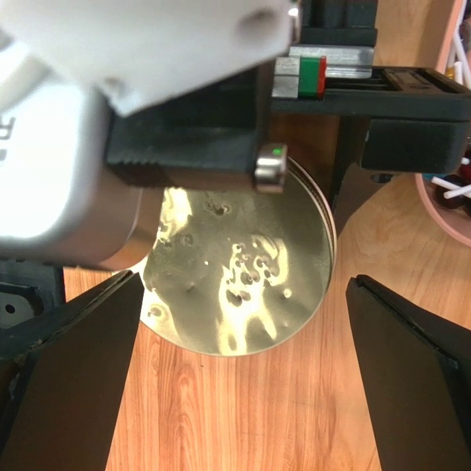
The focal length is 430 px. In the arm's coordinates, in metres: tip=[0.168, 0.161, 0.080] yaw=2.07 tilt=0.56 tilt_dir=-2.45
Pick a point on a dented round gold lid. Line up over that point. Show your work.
Dented round gold lid: at (238, 263)
Going straight down, the gripper lands at: (243, 282)
Gap right in the image ≈ -0.002 m
Gap up in the image ≈ 0.007 m
Image right, in the arm's axes = (cos(yaw), sin(yaw)) = (cos(2.07), sin(2.07)) = (-0.479, 0.878)
Image up, in the arm's axes = (-sin(yaw), cos(yaw)) = (-0.878, -0.479)
Move = gap right * image right + gap up * image up = -0.002 * (-0.479, 0.878) + 0.007 * (-0.878, -0.479) = (-0.005, -0.005) m
Goal = tip + move = (0.168, 0.161) + (-0.005, -0.005) = (0.163, 0.156) m
Distance to move = sqrt((-0.005)^2 + (-0.005)^2) = 0.007 m
Lined up before moving (within 0.02 m)? 0.007 < 0.02, so yes
